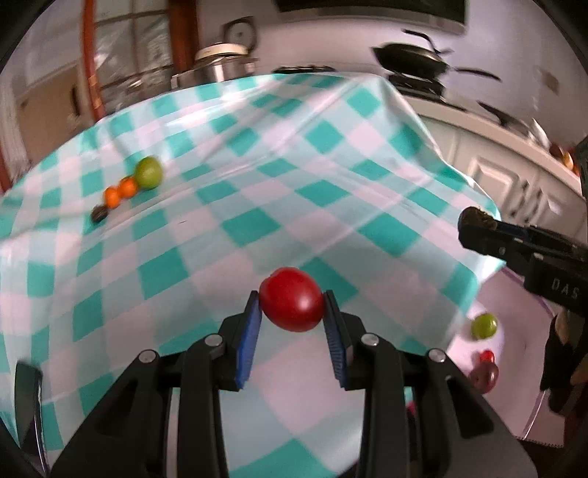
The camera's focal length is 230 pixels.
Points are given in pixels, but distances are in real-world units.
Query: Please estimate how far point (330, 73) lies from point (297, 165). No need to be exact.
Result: Approximately 28 centimetres.
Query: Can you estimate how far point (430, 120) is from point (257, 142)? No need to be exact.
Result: Estimated: 46 centimetres.
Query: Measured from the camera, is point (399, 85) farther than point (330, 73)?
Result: Yes
